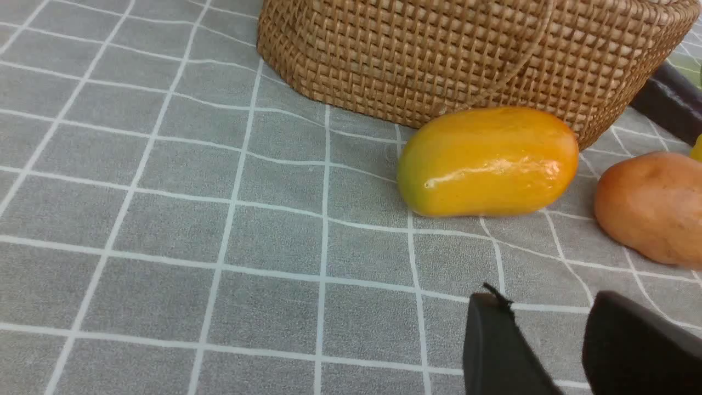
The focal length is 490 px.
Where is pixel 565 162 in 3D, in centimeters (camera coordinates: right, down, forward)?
(11.3, -2.2, 26.8)

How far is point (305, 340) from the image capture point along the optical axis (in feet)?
0.700

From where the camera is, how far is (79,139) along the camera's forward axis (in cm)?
25.6

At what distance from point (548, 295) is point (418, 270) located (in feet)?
0.251

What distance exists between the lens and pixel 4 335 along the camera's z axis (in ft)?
0.592

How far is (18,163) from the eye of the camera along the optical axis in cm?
23.4

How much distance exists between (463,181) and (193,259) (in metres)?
0.136

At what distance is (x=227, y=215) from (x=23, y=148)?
0.103 metres

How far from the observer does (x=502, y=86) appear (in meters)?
0.298

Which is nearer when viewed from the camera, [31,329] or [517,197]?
[31,329]

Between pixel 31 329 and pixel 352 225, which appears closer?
pixel 31 329

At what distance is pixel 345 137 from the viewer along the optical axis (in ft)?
1.035

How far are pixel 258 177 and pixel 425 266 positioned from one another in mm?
103

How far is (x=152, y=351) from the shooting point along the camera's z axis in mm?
192

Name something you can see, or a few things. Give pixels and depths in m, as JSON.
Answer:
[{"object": "mango", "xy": [487, 161], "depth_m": 0.254}]

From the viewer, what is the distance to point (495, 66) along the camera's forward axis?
293 millimetres

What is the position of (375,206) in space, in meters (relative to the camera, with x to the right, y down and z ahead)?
(0.012, 0.002, 0.283)
